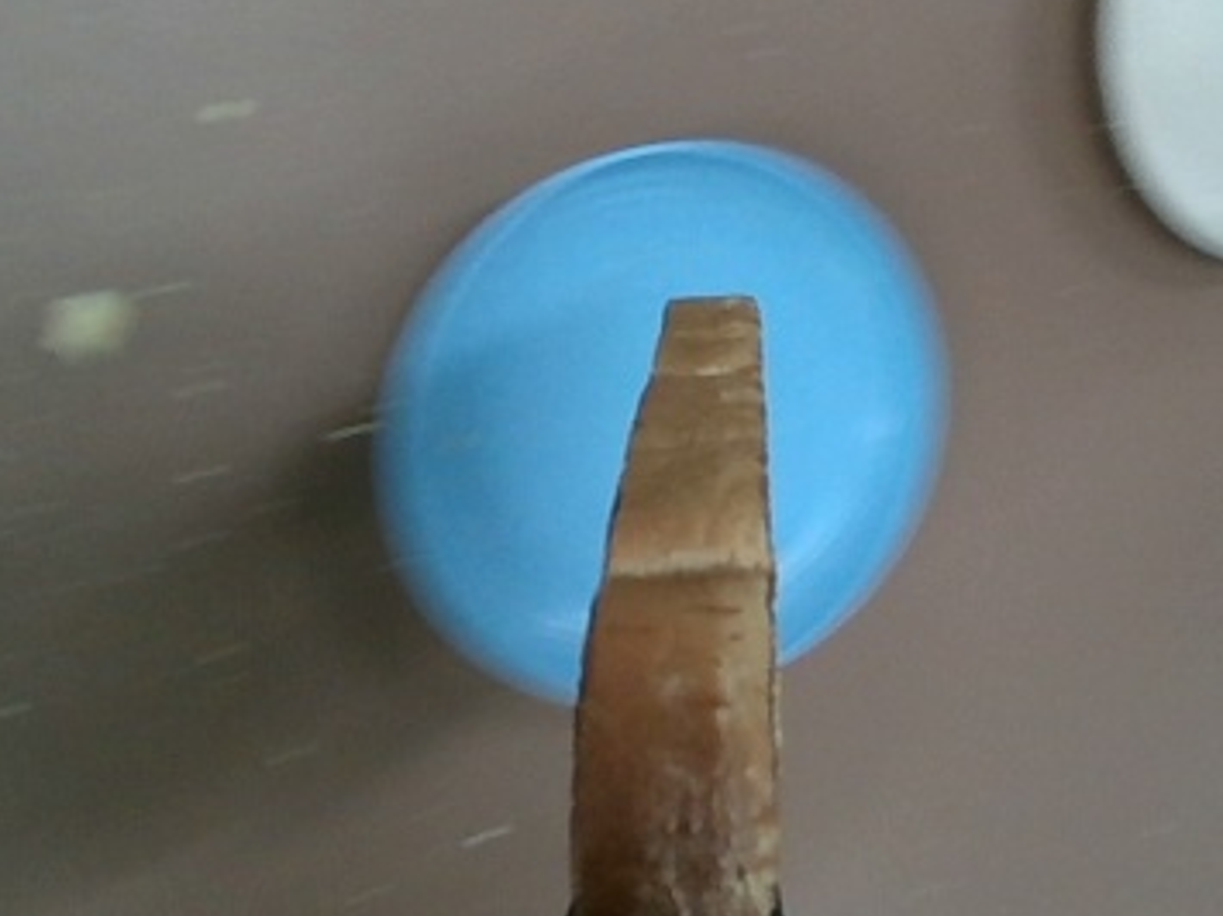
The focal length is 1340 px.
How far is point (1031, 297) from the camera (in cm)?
54.5
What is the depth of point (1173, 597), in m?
0.612
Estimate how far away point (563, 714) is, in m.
0.492
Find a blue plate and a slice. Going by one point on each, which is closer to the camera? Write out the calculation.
Blue plate: at (828, 280), depth ~ 49.0 cm
Slice: at (680, 642), depth ~ 12.8 cm
Depths: 12.8 < 49.0
Answer: slice
